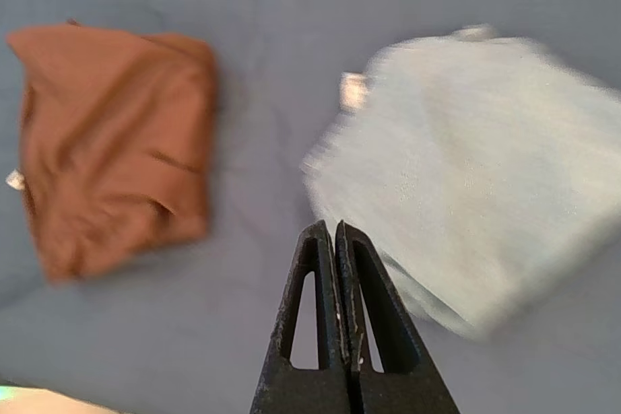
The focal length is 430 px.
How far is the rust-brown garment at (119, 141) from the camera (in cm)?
48.7
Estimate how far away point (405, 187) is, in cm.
35.4
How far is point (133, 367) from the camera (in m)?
0.472
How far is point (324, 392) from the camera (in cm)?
8.1
